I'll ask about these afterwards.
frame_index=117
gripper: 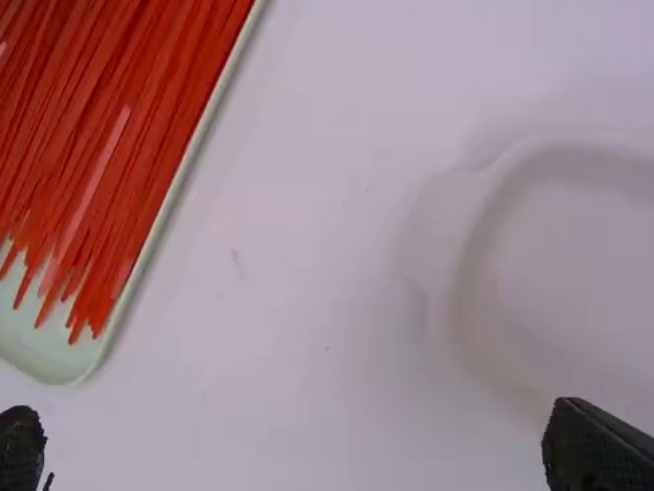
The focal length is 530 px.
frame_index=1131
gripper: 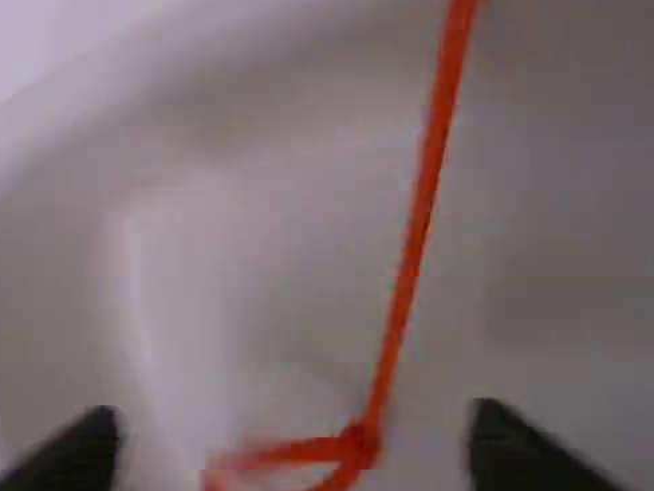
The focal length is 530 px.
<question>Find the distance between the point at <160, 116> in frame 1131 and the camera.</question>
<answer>10.5 cm</answer>
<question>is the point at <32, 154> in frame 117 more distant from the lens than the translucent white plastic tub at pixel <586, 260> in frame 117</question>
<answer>Yes</answer>
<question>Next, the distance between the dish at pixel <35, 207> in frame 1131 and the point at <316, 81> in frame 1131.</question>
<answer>7.2 cm</answer>
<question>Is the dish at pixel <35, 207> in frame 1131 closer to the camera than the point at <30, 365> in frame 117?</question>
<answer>Yes</answer>
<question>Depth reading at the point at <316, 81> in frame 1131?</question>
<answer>11.0 cm</answer>
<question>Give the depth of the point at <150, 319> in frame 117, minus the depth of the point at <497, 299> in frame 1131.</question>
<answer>20.4 cm</answer>
